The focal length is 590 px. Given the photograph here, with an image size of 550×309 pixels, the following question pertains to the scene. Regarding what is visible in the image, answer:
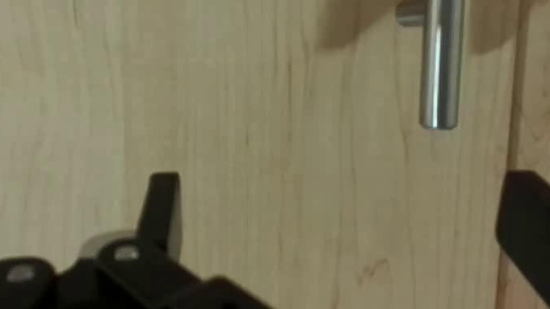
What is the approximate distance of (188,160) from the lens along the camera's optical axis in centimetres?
21.2

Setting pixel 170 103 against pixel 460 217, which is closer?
pixel 170 103

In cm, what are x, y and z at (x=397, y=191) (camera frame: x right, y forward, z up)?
(4.7, 23.5, -1.4)

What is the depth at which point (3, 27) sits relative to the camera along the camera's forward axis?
0.188 m

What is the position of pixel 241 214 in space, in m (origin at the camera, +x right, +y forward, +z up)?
(-0.013, 0.219, -0.022)

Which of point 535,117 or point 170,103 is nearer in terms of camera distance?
point 170,103

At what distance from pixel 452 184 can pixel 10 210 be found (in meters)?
0.166

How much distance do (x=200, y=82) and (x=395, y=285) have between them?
11.3 centimetres

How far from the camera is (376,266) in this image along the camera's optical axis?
0.785 feet

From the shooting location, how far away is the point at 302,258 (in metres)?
0.231

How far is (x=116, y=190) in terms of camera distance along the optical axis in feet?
0.682

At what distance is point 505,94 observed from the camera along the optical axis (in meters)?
0.238

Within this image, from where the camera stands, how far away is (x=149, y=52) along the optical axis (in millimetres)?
202

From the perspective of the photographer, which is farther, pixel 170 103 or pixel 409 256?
pixel 409 256

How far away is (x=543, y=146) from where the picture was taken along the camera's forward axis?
0.809ft

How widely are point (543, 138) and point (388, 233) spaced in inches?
2.89

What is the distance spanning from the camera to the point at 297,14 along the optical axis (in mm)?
212

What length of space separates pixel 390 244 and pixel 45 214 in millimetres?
131

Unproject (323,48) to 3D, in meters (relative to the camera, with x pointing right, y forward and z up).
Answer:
(0.017, 0.217, 0.039)

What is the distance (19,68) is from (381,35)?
0.423 feet

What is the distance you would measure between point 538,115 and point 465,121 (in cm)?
3.1
